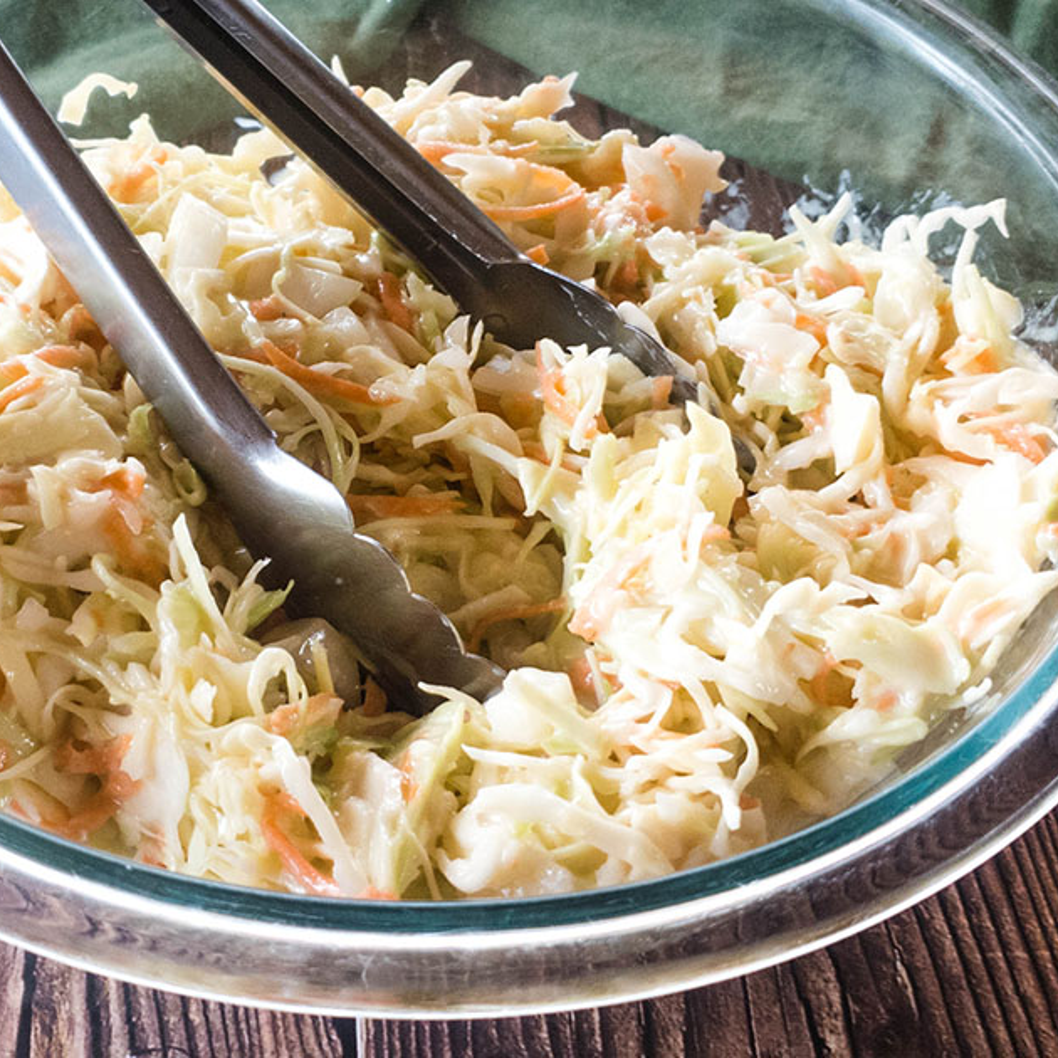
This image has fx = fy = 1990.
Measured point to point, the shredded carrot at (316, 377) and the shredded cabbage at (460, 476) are 31 millimeters apart.
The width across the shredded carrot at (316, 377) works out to 3 millimeters.
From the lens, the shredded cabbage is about 341 millimeters away.
